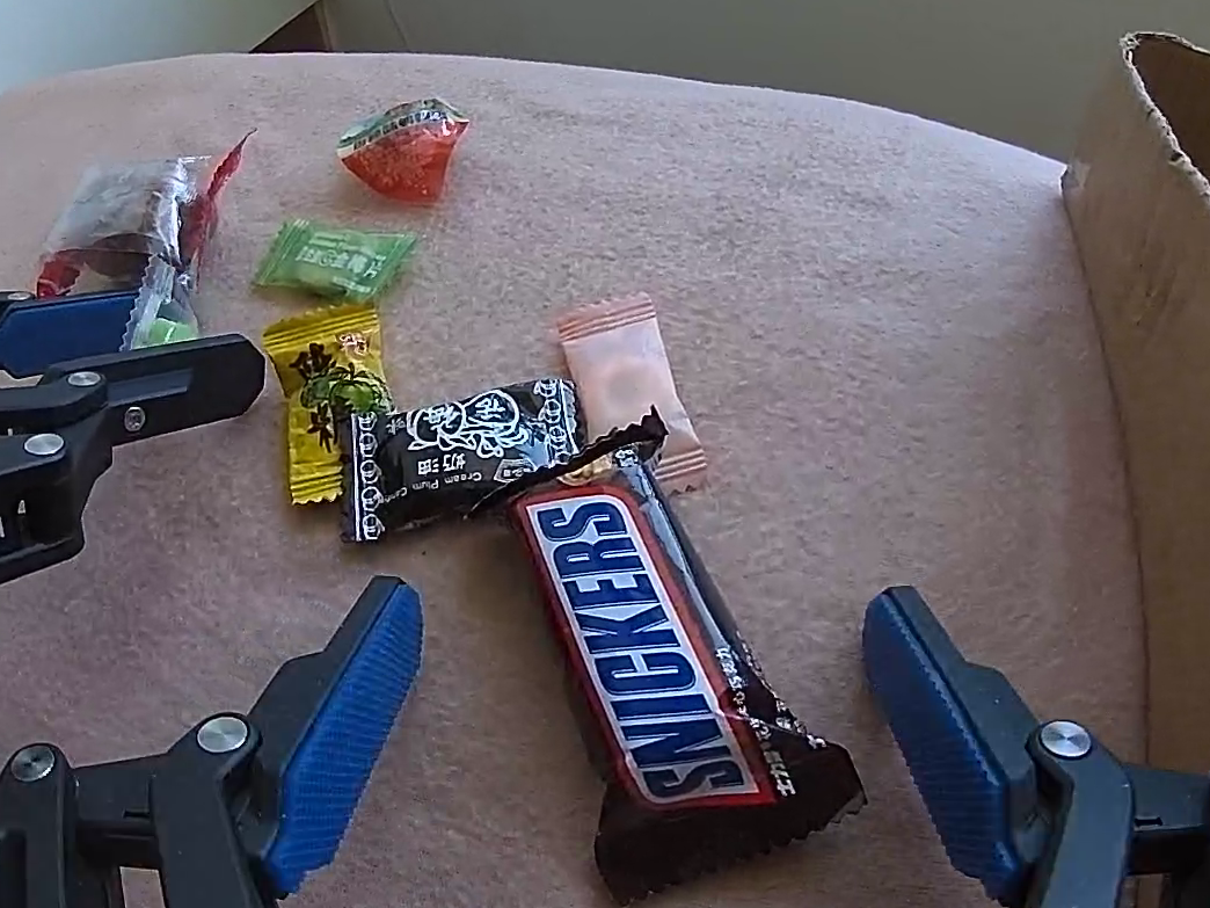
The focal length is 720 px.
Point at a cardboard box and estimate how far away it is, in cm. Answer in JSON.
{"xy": [1200, 322], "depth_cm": 10.1}
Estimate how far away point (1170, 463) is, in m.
0.112
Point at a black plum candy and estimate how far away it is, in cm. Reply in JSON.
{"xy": [464, 456], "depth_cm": 13.4}
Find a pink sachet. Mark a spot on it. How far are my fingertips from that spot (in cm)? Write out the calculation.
Where the fingertips would meet: at (641, 602), depth ≈ 12.9 cm
Pink sachet: at (632, 380), depth ≈ 15.0 cm
Forward = object depth - fingertip depth = 15.0 - 12.9 = 2.1 cm
Right of the fingertips ≈ -0.2 cm
Down from the fingertips ≈ -4.2 cm
Total distance = √(forward² + right² + down²) = √(2.1² + (-0.2)² + (-4.2)²) = 4.7 cm
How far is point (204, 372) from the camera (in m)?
0.134
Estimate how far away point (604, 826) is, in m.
0.096
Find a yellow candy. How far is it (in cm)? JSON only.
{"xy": [325, 404], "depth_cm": 14.2}
